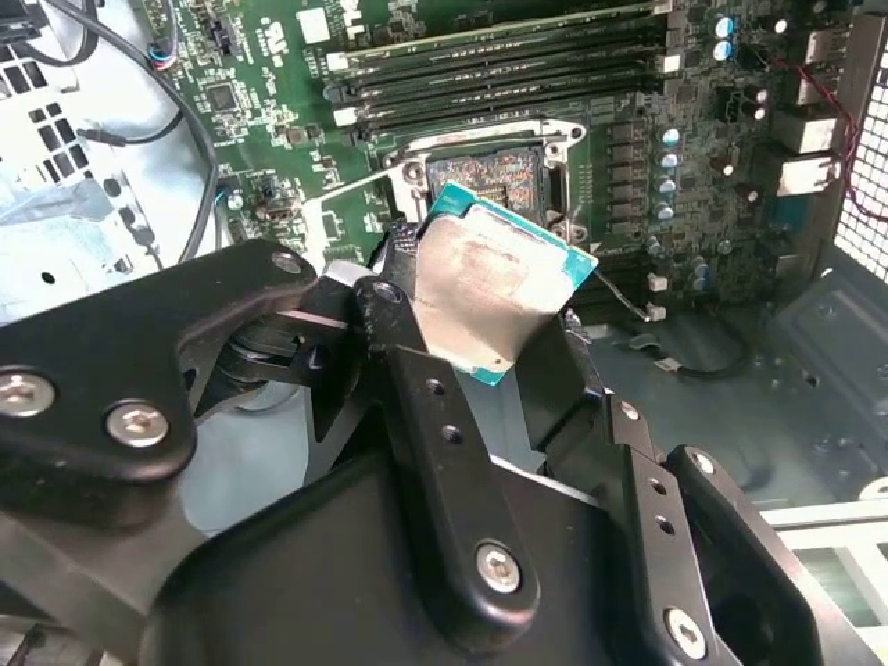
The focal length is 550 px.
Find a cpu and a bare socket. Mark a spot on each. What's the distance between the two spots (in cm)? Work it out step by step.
Cpu: at (496, 292), depth: about 14.5 cm
Bare socket: at (486, 179), depth: about 28.4 cm
Gap in the image plane: about 6.8 cm
Depth gap = 28.4 - 14.5 = 13.9 cm
Distance = sqrt(gap in the image plane^2 + depth gap^2) = sqrt(6.8^2 + 13.9^2) = 15.5 cm
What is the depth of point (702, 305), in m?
0.330
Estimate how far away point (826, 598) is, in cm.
8.7
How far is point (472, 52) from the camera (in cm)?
25.2
